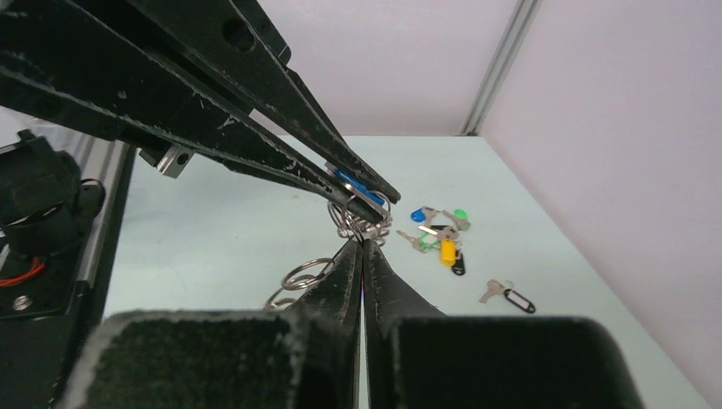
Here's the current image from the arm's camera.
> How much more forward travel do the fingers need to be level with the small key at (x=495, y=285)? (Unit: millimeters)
168 mm
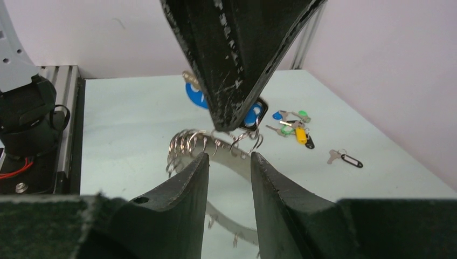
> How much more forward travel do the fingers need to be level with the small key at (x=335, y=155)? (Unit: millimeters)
204 mm
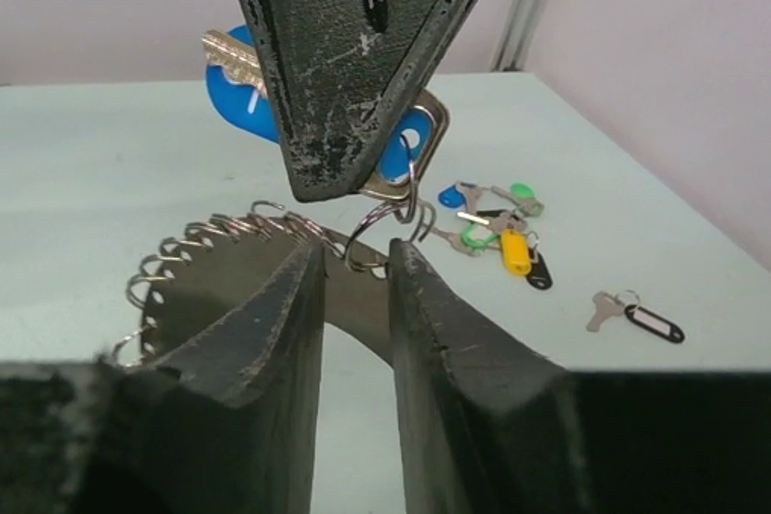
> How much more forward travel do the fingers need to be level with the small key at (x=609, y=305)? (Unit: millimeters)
175 mm
